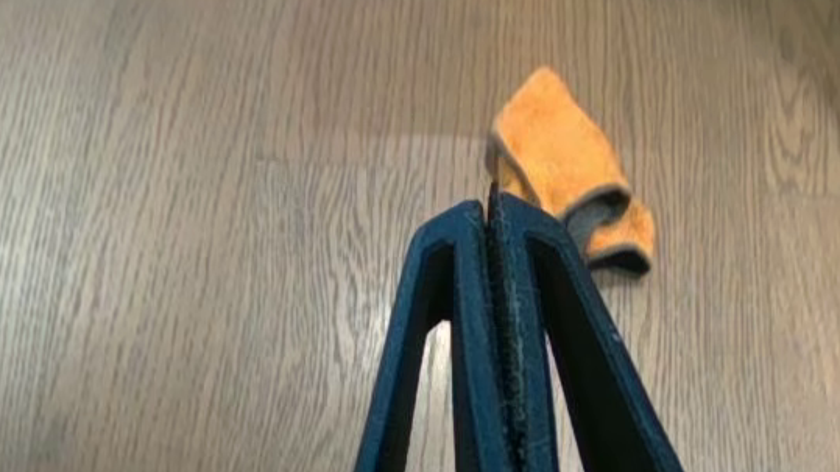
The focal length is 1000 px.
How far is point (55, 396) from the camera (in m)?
0.687
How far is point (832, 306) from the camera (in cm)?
72.6
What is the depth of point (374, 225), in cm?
73.5
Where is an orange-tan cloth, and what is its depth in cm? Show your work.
Pixel: (560, 170)
Endpoints: (508, 103), (637, 273)
Size in the image = √((637 − 508)² + (273 − 103)²) = 213 px
Actual size ≈ 15.7 cm
Depth = focal length × actual size ÷ size in the image = 1000 × 15.7 ÷ 213 = 73.7 cm
